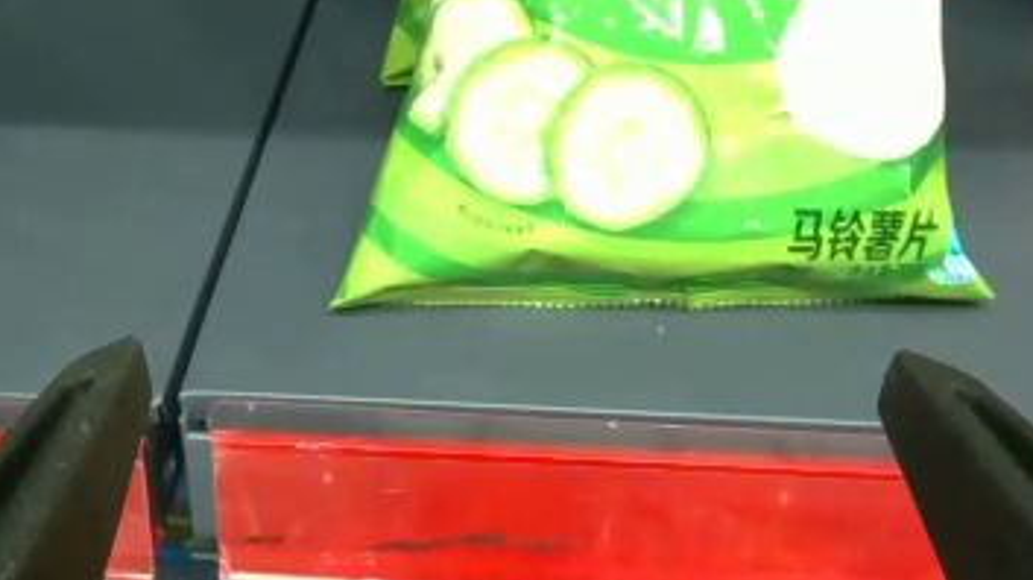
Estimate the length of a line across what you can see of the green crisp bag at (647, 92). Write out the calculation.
Actual size ~ 12.2 cm
Opposite edges: (411, 92), (943, 92)
Size in the image = 943 - 411 = 532 px
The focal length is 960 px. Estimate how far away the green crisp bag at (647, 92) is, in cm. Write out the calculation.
Depth = focal length * actual size / size in the image = 960 * 12.2 / 532 = 22.0 cm
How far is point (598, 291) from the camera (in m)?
0.241
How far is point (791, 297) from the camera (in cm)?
24.3
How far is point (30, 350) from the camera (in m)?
0.239
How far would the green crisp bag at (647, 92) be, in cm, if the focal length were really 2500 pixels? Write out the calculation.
Depth = focal length * actual size / size in the image = 2500 * 12.2 / 532 = 57.3 cm
